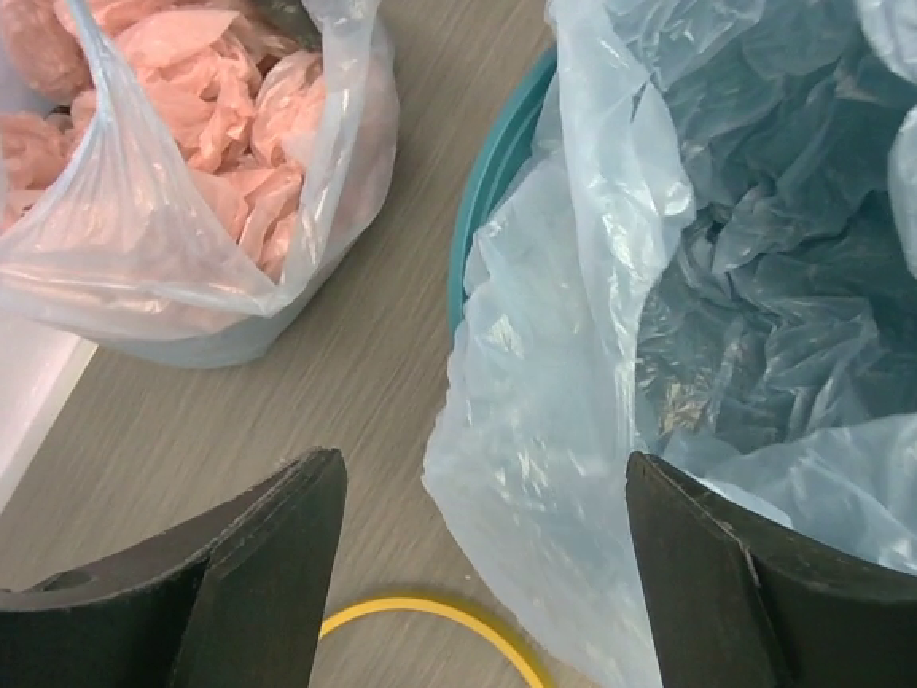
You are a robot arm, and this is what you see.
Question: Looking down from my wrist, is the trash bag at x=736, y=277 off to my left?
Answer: Nope

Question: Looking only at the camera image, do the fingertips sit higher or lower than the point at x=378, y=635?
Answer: Higher

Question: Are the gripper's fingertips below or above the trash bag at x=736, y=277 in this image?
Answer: Below

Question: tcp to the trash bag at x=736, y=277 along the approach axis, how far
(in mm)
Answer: 202

